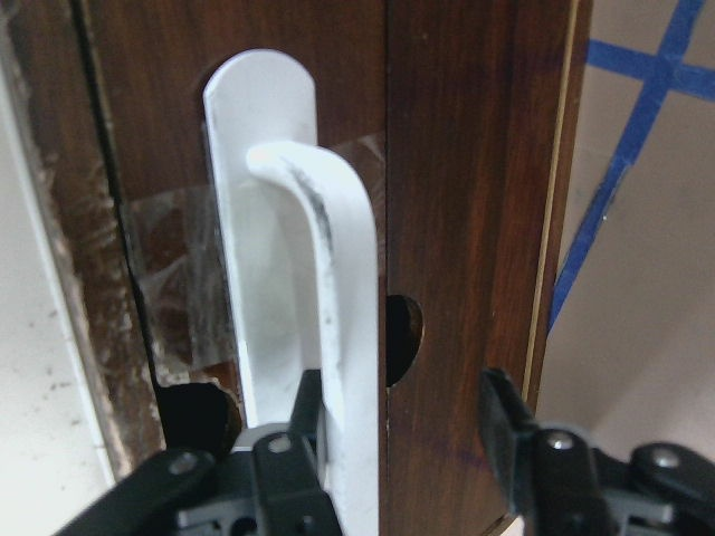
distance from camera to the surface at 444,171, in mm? About 182 mm
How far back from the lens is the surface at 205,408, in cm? About 14.9 cm
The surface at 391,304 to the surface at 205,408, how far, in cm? About 7.3 cm
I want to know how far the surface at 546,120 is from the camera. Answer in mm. About 213 mm
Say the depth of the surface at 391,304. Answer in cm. About 18.9 cm
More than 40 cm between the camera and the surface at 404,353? No
